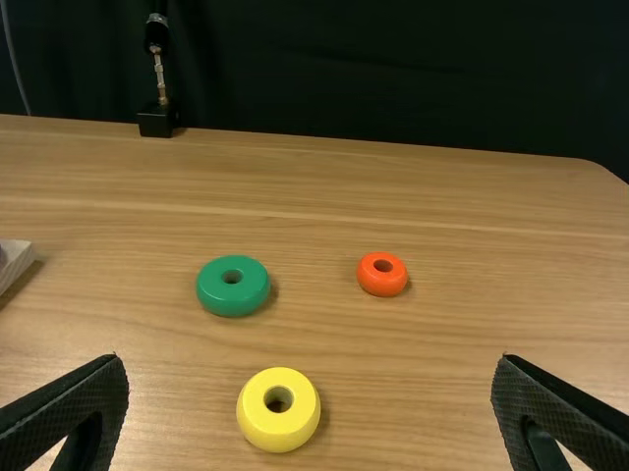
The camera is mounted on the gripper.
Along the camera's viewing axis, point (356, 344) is 0.284 m out.
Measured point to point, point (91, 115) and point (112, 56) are 0.125 m apart.
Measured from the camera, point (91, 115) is 0.717 m away.
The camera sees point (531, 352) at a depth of 0.289 m.
